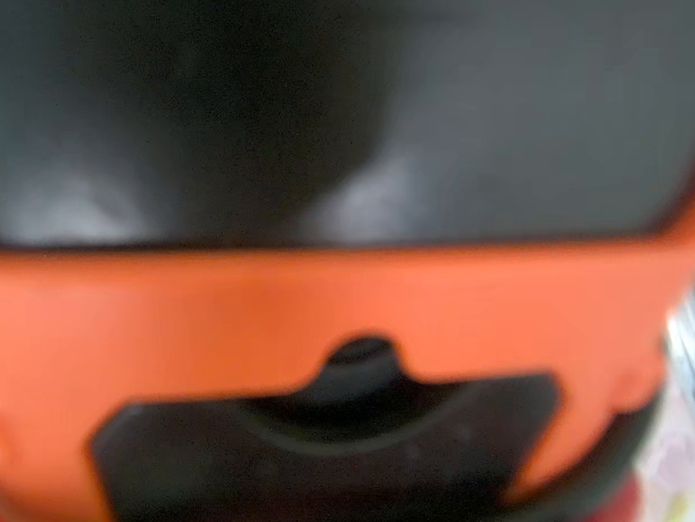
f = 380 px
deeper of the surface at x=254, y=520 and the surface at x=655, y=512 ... The surface at x=655, y=512
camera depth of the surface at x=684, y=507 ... 37.2cm
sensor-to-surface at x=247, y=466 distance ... 5.8cm
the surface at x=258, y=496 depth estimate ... 6.0cm
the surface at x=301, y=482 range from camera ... 6.2cm
